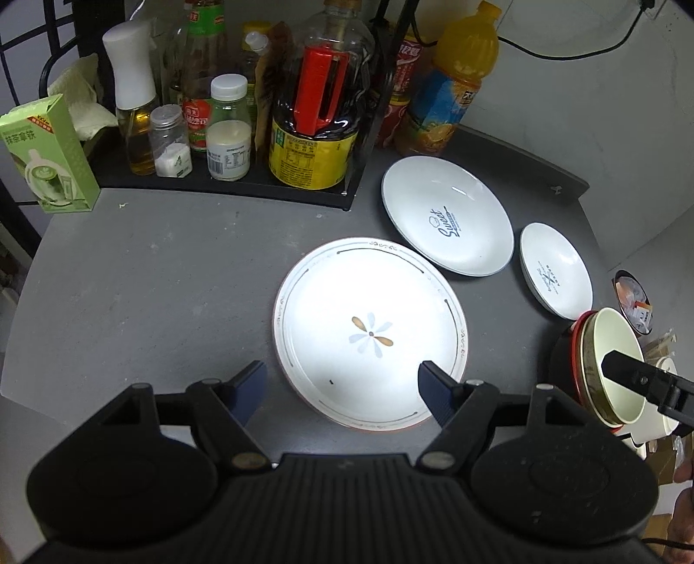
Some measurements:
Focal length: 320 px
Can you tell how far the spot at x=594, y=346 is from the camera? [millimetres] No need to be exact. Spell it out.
two hundred sixty-eight millimetres
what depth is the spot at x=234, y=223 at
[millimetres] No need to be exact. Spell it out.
three hundred fifty-five millimetres
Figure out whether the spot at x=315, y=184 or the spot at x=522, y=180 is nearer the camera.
the spot at x=315, y=184
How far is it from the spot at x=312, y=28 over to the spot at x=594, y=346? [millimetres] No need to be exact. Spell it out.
four hundred twenty-two millimetres
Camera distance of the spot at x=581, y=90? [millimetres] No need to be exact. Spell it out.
three hundred seventy-four millimetres
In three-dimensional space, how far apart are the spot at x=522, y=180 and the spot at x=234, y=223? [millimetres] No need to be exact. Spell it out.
five hundred forty-seven millimetres
